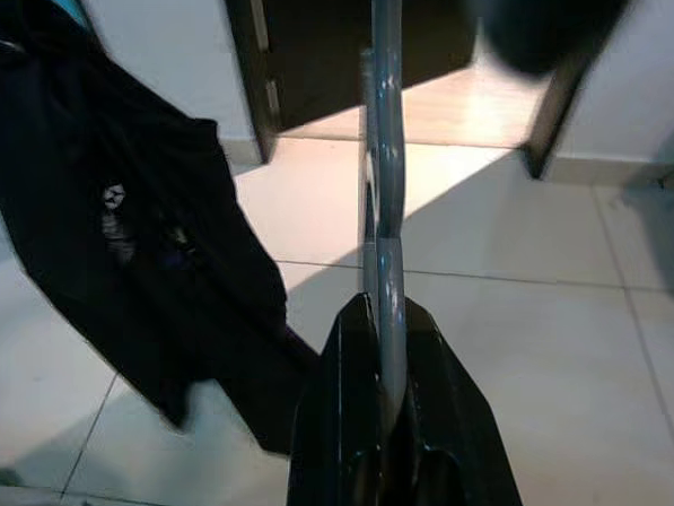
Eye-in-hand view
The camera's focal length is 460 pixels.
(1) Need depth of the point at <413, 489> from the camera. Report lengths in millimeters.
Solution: About 72 mm.
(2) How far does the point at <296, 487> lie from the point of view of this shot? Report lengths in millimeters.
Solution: About 67 mm.
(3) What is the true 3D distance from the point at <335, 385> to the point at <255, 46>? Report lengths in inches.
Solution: About 45 in.
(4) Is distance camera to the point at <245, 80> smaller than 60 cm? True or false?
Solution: False.
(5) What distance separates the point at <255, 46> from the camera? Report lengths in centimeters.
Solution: About 108 cm.
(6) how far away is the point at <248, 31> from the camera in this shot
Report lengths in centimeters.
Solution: About 103 cm.
